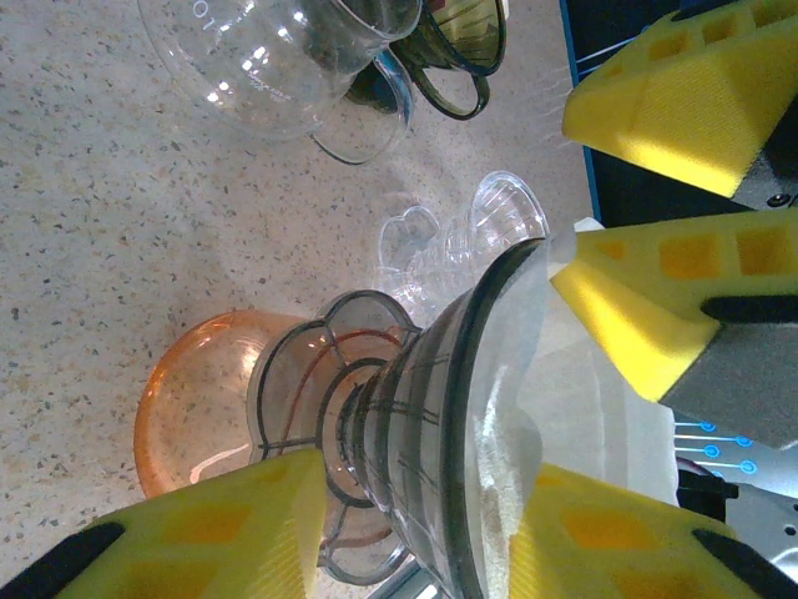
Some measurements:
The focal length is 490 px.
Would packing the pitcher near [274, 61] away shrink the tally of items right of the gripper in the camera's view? No.
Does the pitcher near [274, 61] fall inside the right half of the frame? No.
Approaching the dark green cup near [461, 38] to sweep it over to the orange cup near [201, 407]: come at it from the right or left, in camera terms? Right.
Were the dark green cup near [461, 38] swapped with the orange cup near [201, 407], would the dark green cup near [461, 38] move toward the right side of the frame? No.
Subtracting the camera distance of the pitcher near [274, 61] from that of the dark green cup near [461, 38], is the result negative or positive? Positive.
